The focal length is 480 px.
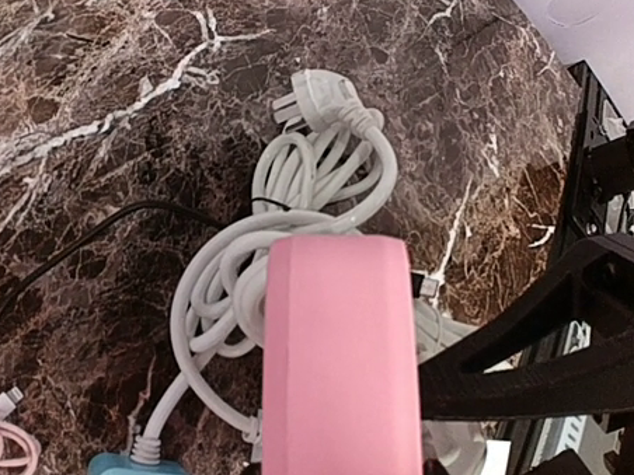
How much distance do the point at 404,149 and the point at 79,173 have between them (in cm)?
22.3

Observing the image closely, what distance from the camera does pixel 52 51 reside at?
0.223 metres

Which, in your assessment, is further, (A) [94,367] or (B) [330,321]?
(A) [94,367]

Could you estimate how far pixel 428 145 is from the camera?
359mm

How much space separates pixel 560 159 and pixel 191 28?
0.401 meters

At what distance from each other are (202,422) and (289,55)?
23.3cm

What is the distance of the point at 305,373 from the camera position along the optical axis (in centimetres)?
8.8

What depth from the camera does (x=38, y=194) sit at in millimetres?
207

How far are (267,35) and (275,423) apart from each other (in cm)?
27.6

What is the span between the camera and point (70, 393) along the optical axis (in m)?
0.195

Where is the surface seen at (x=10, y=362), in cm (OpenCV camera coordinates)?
(-13.9, 5.7, 18.4)

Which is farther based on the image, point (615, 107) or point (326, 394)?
point (615, 107)

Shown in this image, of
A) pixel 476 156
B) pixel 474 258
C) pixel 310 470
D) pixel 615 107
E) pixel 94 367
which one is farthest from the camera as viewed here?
pixel 615 107

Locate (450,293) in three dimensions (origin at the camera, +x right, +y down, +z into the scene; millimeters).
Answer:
(96, 40, 334)

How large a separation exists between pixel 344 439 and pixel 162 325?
165mm

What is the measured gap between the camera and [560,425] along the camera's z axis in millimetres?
371

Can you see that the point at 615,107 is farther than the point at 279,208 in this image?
Yes

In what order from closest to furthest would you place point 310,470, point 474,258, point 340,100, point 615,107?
point 310,470
point 340,100
point 474,258
point 615,107

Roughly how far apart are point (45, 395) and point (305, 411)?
0.165 m

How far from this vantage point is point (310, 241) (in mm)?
103

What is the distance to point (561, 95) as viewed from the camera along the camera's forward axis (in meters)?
0.518

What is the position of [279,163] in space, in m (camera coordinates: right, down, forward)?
(-0.019, -0.037, 0.241)

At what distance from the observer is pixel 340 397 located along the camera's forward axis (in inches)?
3.37
